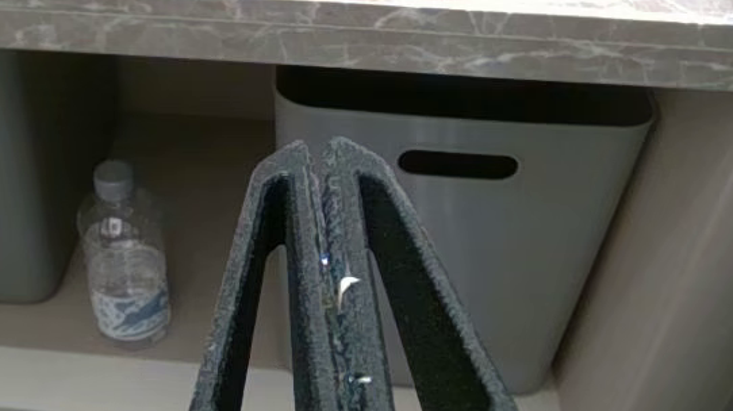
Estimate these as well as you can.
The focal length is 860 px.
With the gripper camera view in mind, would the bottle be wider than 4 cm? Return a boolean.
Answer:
true
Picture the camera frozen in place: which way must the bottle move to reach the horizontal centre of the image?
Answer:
right
